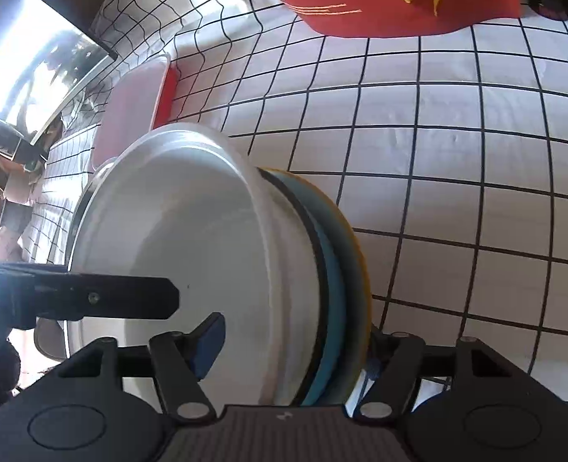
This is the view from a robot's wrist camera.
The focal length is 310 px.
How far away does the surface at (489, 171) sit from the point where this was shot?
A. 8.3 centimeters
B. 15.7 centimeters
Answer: B. 15.7 centimeters
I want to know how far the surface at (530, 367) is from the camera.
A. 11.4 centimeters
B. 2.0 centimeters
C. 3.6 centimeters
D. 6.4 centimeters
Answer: A. 11.4 centimeters
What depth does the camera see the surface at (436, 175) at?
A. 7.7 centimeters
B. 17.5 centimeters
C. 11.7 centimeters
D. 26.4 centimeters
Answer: B. 17.5 centimeters
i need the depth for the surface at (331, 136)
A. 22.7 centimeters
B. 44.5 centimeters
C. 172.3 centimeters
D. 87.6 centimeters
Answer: A. 22.7 centimeters
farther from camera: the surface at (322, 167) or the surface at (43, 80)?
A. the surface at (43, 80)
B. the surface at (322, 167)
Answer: A. the surface at (43, 80)
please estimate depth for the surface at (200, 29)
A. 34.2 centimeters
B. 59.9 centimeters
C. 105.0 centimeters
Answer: A. 34.2 centimeters
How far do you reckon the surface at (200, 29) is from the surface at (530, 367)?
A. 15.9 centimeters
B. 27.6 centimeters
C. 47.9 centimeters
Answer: C. 47.9 centimeters
